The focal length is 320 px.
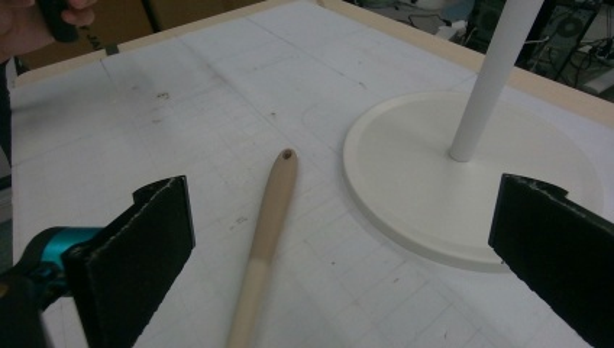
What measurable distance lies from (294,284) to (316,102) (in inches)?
8.77

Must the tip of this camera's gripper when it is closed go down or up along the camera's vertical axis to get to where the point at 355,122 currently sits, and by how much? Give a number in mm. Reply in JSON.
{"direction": "up", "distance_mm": 58}

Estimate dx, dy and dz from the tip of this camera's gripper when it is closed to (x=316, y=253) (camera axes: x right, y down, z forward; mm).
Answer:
(-2, 51, 118)

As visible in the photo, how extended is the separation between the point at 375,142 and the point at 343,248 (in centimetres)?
11.0

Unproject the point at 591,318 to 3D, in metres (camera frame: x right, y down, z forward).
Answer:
(0.060, 0.031, 0.066)

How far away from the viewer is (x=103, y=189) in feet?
0.96

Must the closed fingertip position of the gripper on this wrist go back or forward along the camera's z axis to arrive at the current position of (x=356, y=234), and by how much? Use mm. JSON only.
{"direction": "forward", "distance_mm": 127}

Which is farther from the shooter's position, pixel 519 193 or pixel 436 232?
pixel 436 232

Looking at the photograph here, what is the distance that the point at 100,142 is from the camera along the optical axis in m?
0.34

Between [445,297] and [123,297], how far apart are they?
0.20 m

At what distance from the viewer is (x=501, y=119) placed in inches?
12.05

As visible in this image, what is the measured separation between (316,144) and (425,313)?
7.07 inches

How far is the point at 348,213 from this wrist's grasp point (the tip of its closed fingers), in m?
0.14

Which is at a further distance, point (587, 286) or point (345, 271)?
point (345, 271)

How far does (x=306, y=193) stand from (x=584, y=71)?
1.82 m

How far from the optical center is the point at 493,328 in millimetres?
186

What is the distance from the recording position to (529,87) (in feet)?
1.18

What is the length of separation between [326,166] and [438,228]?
4.44 inches

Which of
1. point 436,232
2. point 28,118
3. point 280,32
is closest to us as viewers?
point 436,232

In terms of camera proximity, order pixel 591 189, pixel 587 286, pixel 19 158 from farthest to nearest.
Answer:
pixel 19 158 → pixel 591 189 → pixel 587 286

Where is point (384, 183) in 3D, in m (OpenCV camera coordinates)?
(0.063, 0.008, 0.256)

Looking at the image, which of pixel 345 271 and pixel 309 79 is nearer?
pixel 345 271

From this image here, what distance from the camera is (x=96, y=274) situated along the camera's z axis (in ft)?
0.18

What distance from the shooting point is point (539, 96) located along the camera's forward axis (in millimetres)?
346

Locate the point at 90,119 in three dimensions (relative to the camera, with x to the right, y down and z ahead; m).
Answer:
(-0.261, -0.065, 0.377)

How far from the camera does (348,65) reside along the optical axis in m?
0.42

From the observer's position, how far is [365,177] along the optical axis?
0.26 meters
